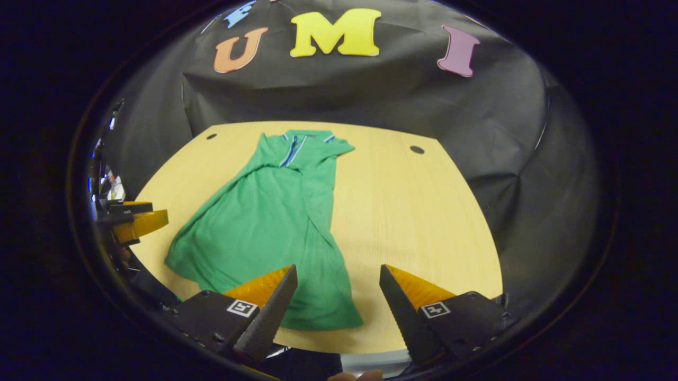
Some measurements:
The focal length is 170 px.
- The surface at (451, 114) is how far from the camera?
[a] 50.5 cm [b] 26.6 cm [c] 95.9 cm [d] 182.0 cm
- a
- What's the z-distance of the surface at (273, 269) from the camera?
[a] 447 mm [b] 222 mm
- b
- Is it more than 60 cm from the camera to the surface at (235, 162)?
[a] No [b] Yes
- a
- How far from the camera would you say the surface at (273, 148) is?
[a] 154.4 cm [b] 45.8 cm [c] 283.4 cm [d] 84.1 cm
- b
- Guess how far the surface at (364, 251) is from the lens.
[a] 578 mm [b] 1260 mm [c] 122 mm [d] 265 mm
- d
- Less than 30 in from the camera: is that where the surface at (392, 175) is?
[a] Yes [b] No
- a
